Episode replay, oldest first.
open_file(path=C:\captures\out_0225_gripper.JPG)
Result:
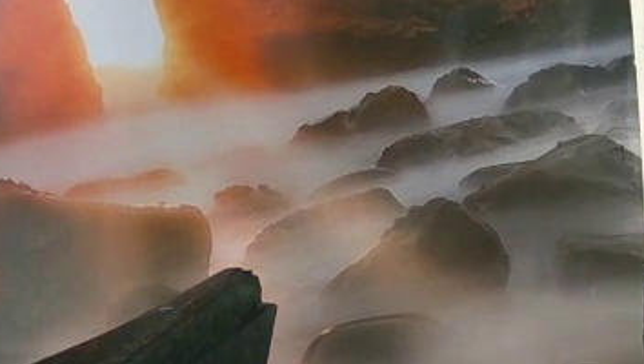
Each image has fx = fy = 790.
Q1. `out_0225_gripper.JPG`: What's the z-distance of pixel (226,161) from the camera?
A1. 22.9 cm

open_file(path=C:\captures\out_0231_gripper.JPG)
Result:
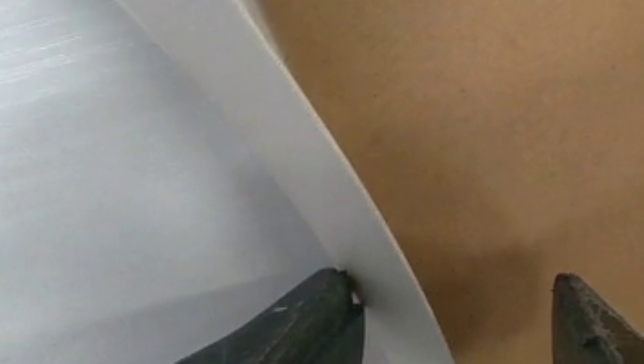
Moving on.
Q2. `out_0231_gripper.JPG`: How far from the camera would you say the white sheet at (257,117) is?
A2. 14.0 cm

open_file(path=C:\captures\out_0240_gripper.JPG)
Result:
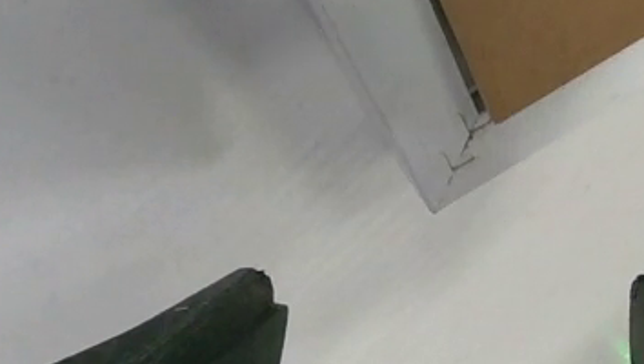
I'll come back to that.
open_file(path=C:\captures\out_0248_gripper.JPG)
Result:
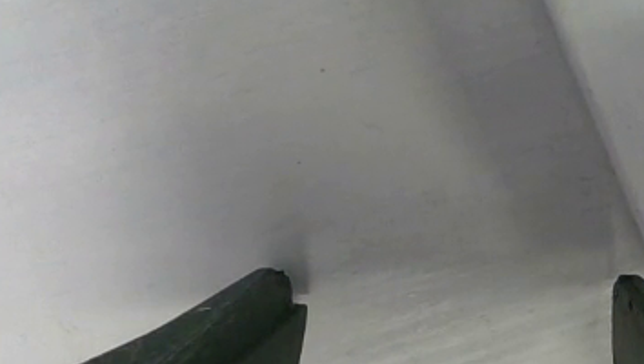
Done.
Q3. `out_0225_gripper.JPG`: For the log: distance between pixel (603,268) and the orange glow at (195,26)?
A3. 15.1 cm

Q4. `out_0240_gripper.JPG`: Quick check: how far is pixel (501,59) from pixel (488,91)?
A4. 0.8 cm

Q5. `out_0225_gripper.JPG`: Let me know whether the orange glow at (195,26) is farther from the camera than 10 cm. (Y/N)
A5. Y

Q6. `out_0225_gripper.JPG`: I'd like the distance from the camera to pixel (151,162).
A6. 22.6 cm

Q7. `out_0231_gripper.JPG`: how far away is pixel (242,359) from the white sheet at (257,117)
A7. 5.2 cm

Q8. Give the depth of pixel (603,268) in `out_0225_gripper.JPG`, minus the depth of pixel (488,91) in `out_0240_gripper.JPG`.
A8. 9.7 cm

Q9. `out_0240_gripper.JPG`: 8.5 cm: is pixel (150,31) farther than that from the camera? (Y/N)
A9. Y

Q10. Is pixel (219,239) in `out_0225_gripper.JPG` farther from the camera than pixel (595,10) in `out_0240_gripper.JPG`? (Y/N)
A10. Y

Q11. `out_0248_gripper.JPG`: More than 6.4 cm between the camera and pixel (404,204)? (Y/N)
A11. Y

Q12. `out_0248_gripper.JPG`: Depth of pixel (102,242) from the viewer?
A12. 15.4 cm

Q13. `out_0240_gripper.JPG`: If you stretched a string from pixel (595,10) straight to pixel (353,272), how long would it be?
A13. 9.1 cm

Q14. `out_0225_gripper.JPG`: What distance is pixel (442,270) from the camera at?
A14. 24.7 cm

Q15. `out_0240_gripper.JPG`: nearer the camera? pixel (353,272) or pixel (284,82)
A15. Pixel (284,82)

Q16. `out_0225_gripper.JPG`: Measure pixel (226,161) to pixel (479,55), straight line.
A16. 8.0 cm

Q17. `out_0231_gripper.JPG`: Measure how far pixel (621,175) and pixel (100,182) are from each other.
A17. 9.9 cm

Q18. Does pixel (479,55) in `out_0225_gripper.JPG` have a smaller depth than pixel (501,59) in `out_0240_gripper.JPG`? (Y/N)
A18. N

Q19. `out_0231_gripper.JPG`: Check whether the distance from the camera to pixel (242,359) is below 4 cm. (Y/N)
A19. N

